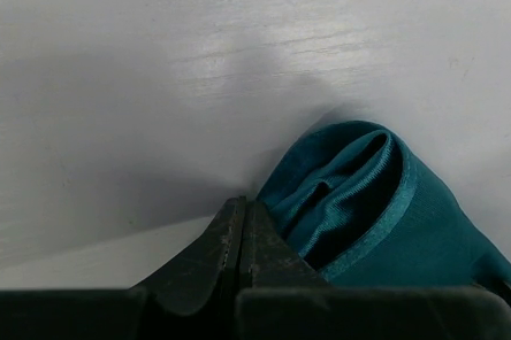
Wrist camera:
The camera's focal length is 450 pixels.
Q1. Quick one: fingertip distance to the cloth at (361, 209)? Roughly is fine.
A1. 4 cm

